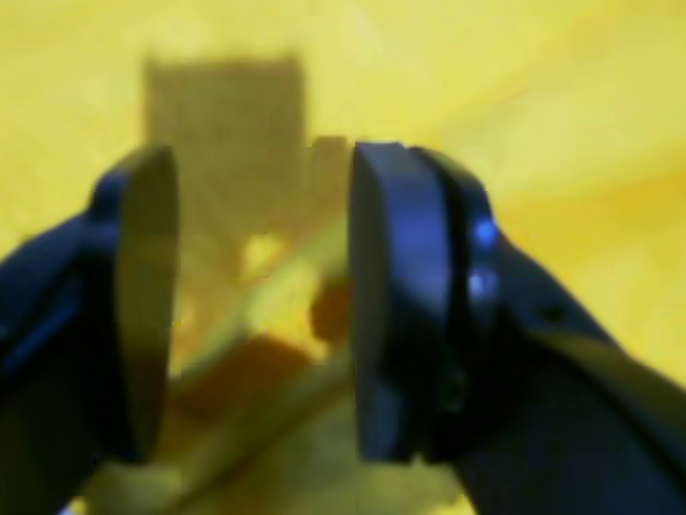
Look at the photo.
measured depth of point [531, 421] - 86 millimetres.
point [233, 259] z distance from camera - 173 millimetres.
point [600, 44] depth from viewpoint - 163 millimetres.
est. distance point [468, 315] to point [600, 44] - 99 millimetres.
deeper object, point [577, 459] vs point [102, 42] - Point [102, 42].
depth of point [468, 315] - 89 millimetres.
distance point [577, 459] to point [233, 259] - 110 millimetres.
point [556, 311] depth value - 91 millimetres.
